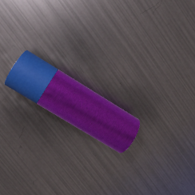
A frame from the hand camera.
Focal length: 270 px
Q1. 10 in: is pixel (164, 65) farther than that from the camera? Reply YES or NO.
A1. NO

Q2. Please tell me the depth of the battery at pixel (73, 101) as seen from the camera. (in inches) Digits only.
A2. 5.3

Q3. i need the depth for pixel (112, 59)
(in inches) Digits only.
A3. 6.0

Q4. Pixel (23, 176) and the battery at pixel (73, 101): distance in inches? Digits only.
A4. 2.4

Q5. How far back from the lens is pixel (80, 18) in inches? Digits only.
A5. 5.8

Q6. If you measured straight from pixel (164, 65) to pixel (80, 18) with a ruler, what would you get in inches? Digits only.
A6. 2.1

Q7. Camera distance of pixel (125, 186) in inches? Digits only.
A7. 6.6

